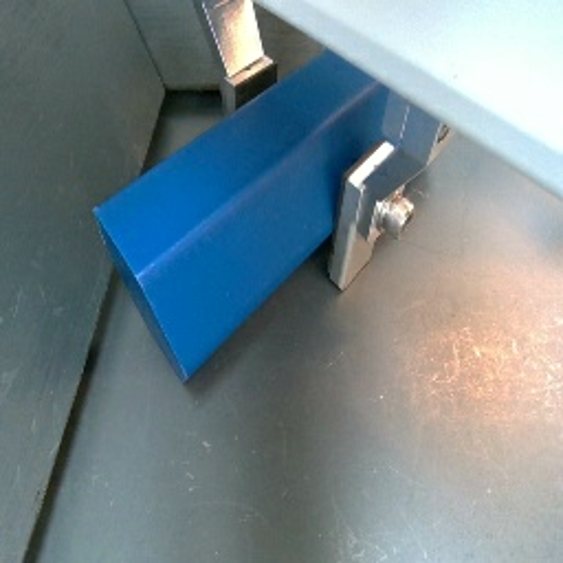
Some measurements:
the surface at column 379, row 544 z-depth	9.6 cm
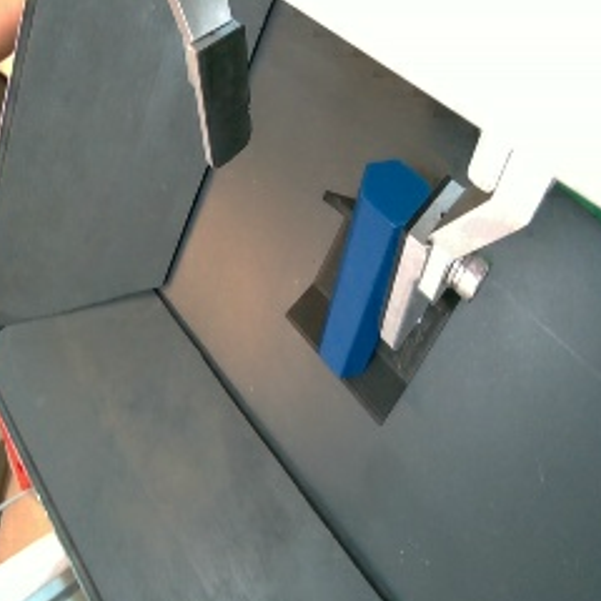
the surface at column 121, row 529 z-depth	40.6 cm
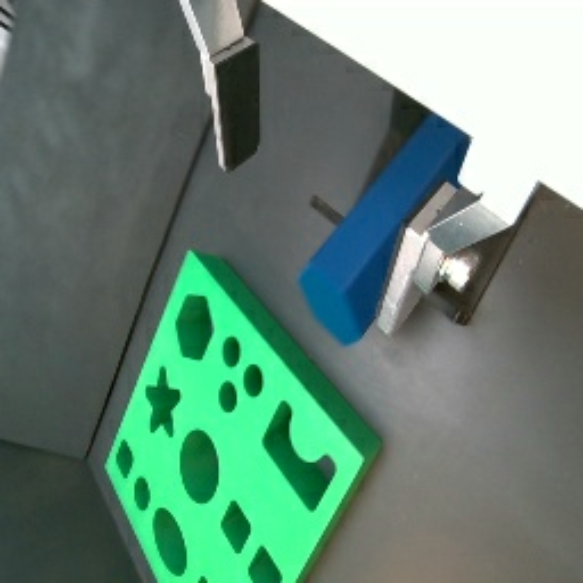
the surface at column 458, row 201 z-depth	9.9 cm
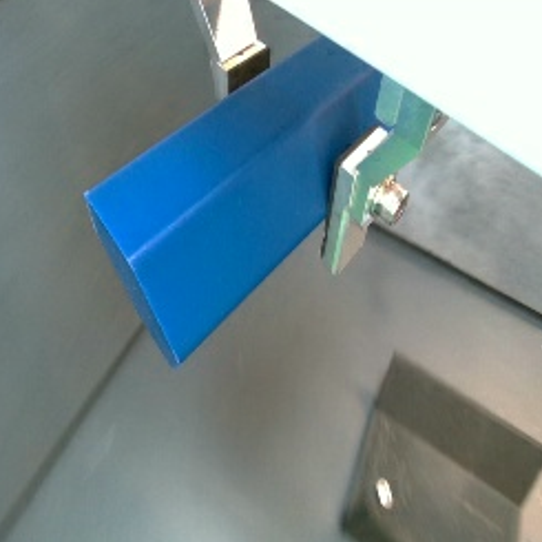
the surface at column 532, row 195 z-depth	33.4 cm
